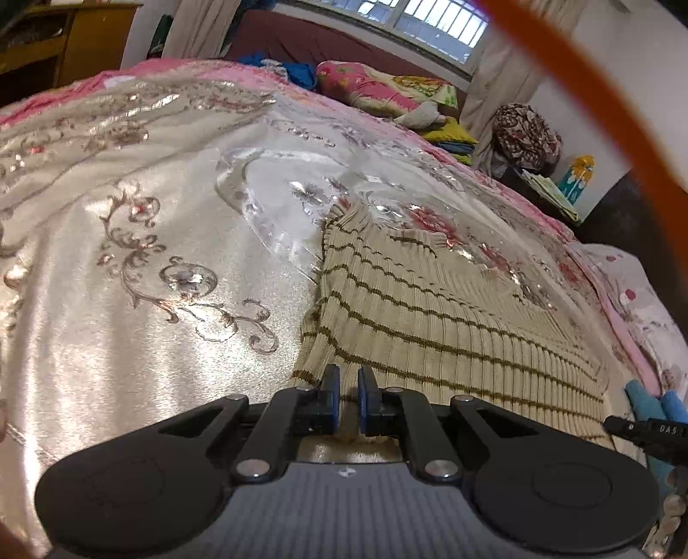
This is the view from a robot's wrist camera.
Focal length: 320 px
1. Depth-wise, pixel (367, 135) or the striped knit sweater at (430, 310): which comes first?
The striped knit sweater at (430, 310)
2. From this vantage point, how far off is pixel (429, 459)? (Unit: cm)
6.2 cm
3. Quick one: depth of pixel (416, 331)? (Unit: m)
0.208 m
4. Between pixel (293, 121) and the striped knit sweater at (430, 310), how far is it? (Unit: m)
0.477 m
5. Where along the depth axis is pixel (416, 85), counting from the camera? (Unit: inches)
61.2 in
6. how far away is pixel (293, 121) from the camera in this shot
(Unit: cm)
52.5 cm
